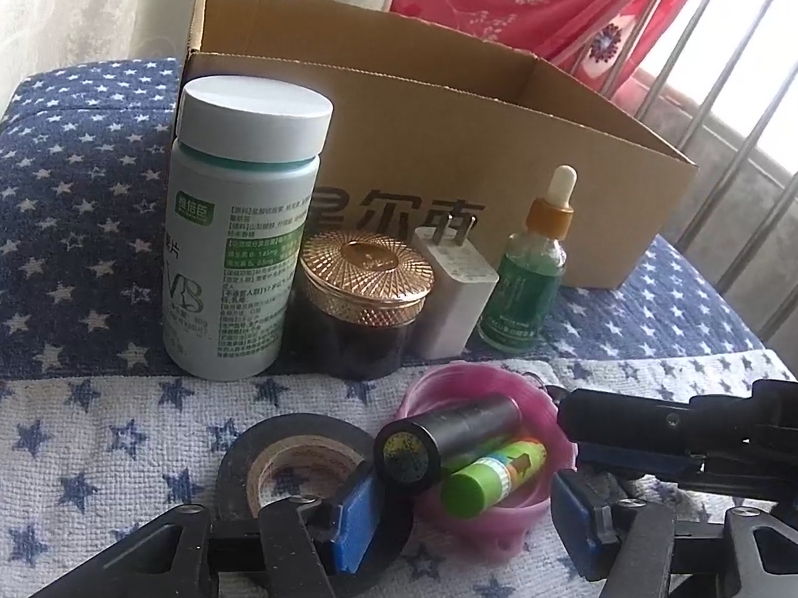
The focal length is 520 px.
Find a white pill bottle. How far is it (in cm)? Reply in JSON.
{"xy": [250, 139], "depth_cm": 13.0}
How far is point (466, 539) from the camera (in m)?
0.179
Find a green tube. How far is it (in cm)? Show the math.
Location: (484, 482)
Edge pixels: (482, 456), (505, 496)
Span in pixels = √((505 − 482)² + (496 − 456)²) = 46 px
Real span ≈ 1.5 cm
Distance from the camera = focal length × real span / span in pixels = 520 × 1.5 / 46 = 17.0 cm
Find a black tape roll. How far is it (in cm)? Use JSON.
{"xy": [327, 449], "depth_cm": 17.2}
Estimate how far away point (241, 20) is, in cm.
29.0
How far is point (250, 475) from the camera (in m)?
0.150
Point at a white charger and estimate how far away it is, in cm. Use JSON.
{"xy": [465, 280], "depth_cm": 21.7}
